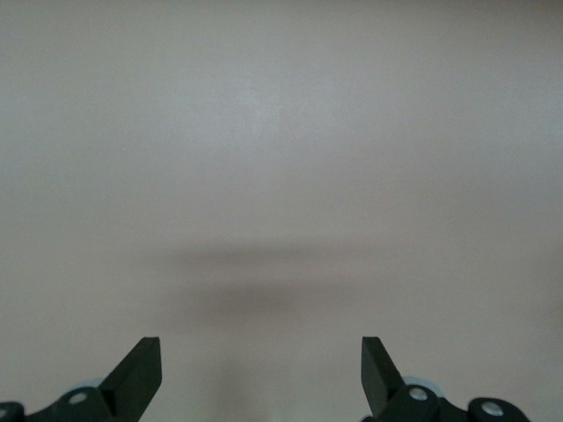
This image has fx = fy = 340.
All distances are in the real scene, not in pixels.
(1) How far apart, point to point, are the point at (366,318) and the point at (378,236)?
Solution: Straight line: 15.4 cm.
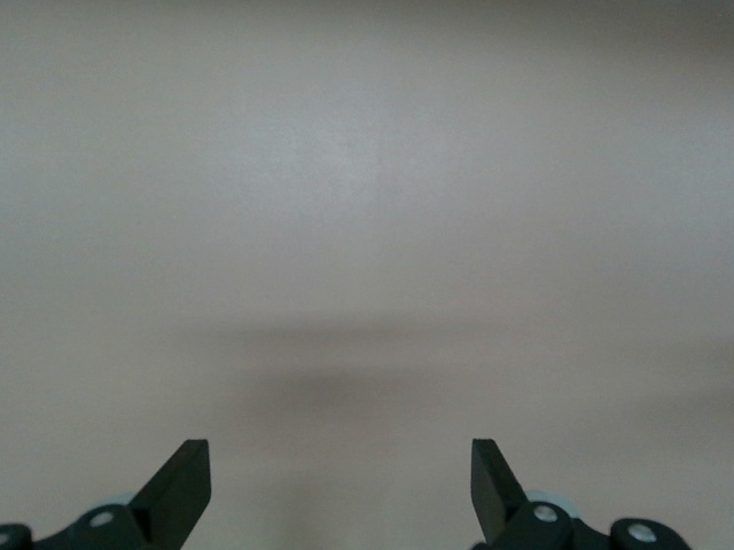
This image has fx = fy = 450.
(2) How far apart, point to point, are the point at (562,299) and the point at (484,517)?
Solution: Straight line: 51.5 cm.
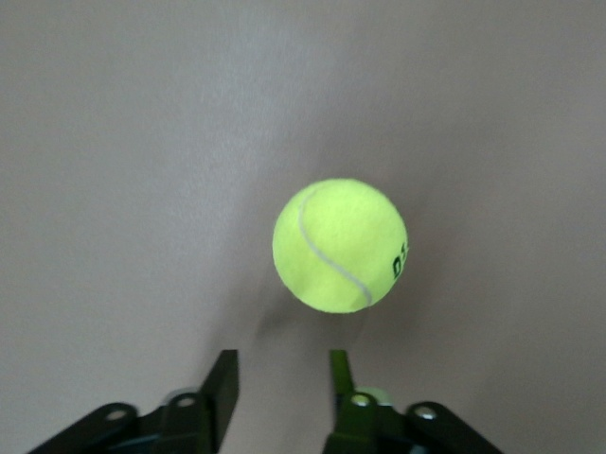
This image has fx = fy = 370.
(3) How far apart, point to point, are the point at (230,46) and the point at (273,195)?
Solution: Straight line: 6.7 cm.
